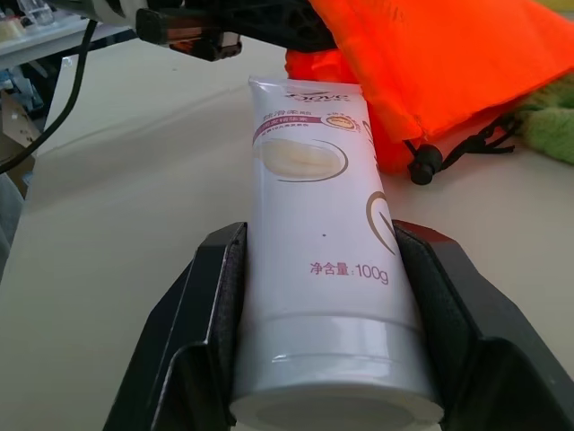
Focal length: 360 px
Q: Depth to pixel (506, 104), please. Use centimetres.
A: 19.2 centimetres
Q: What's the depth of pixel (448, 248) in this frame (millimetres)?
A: 72 millimetres
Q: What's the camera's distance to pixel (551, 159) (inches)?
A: 6.7 inches
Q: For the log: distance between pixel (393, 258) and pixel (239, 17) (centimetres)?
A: 14.4 centimetres
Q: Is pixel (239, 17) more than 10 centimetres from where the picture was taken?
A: Yes
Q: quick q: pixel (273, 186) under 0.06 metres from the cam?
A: No
